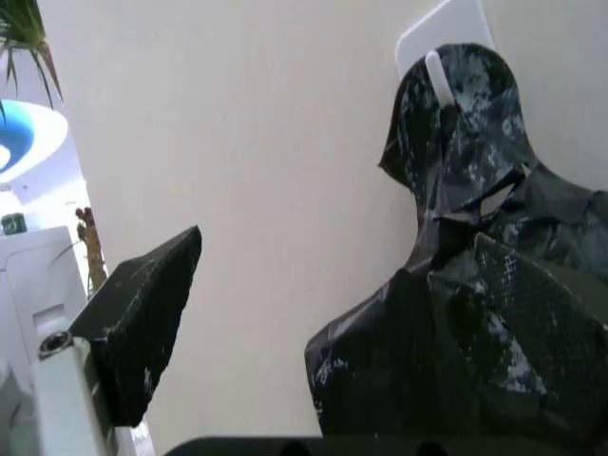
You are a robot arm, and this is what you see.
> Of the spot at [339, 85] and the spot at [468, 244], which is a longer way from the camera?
spot at [339, 85]
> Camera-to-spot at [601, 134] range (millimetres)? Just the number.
149
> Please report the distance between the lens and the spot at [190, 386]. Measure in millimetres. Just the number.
408
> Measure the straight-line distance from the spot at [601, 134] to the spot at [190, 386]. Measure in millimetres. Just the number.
438
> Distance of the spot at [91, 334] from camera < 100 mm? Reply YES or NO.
YES
